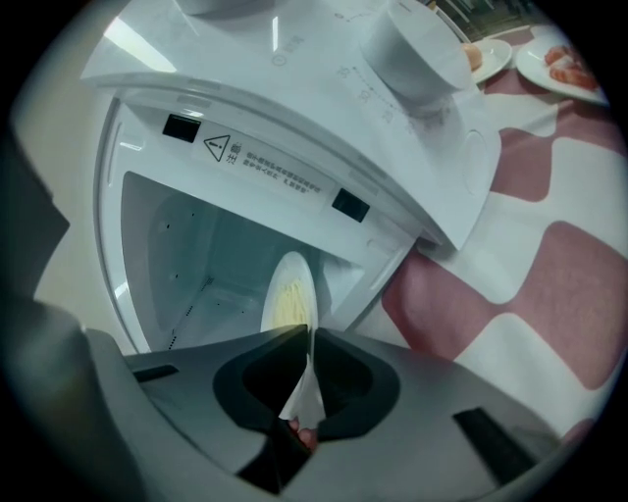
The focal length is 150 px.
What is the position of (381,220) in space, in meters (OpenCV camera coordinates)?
(0.042, -0.019, 0.089)

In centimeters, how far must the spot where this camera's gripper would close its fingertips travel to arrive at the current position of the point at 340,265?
5.1

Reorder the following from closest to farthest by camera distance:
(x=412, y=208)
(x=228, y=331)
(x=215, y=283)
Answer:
(x=412, y=208) < (x=228, y=331) < (x=215, y=283)

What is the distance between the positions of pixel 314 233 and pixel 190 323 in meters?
0.327

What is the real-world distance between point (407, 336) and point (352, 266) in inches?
2.67

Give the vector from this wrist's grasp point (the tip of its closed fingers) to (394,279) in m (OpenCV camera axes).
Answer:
(0.076, -0.027, 0.011)

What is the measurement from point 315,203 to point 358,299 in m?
0.084

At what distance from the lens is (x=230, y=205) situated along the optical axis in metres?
0.067

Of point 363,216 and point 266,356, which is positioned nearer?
point 266,356

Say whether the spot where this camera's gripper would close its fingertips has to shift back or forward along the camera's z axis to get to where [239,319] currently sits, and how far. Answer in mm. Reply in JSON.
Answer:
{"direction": "forward", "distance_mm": 204}

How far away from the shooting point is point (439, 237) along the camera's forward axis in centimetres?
7.3

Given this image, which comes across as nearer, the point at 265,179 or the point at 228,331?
the point at 265,179

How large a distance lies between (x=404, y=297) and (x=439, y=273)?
0.032m

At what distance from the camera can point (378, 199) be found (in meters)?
0.070

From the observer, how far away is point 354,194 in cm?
7.7

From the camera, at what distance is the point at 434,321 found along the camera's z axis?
0.259ft

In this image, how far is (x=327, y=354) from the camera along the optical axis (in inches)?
3.24

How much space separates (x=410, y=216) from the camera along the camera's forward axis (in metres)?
0.068

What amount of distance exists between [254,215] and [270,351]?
0.071 m

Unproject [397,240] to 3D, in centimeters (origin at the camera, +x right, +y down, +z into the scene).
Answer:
(6.0, -0.7, 9.9)

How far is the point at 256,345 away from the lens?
0.068 metres

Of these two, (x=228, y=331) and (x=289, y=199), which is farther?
(x=228, y=331)

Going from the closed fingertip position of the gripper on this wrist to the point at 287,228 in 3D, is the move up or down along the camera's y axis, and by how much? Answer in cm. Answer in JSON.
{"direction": "up", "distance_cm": 6.4}

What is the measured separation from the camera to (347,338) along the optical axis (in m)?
0.082

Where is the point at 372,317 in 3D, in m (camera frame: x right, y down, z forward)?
(0.053, 0.061, 0.124)

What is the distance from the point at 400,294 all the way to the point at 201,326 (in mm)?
349

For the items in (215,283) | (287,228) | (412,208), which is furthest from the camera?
(215,283)
